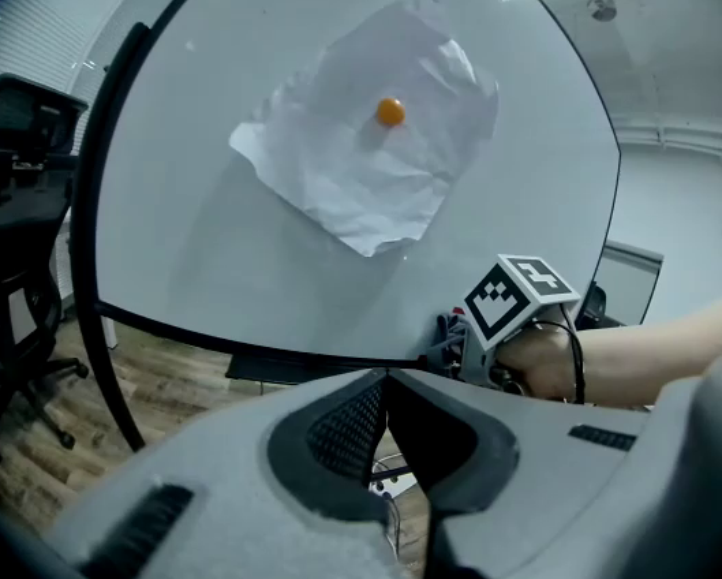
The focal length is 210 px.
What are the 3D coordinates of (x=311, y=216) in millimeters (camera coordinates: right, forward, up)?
(-50, 194, 72)

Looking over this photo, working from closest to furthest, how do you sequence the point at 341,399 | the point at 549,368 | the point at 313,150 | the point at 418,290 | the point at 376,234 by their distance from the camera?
the point at 341,399
the point at 549,368
the point at 313,150
the point at 376,234
the point at 418,290

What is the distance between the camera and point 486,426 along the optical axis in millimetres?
54

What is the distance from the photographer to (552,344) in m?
0.13

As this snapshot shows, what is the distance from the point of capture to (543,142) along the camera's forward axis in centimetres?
23.2

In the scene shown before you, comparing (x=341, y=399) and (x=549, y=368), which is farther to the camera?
(x=549, y=368)

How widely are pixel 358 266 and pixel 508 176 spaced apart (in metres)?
0.27

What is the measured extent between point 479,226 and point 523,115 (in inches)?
8.61

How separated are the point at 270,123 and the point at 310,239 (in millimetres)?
120

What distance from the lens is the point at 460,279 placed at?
281 millimetres

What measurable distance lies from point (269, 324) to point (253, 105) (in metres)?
0.23

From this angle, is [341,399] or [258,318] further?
[258,318]

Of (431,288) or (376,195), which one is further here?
(431,288)

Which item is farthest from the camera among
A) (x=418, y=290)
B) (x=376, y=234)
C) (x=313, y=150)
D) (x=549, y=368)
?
(x=418, y=290)

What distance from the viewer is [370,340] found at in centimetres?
27.6

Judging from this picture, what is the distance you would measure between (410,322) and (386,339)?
4.0 cm

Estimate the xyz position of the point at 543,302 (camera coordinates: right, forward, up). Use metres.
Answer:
(0.138, 0.122, -0.013)

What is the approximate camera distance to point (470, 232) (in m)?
0.26

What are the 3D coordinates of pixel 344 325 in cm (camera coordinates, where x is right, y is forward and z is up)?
(-2.1, 25.6, -4.5)

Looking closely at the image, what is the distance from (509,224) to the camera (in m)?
0.27

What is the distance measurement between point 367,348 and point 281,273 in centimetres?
15.0

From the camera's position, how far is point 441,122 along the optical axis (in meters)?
0.18

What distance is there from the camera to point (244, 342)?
229mm
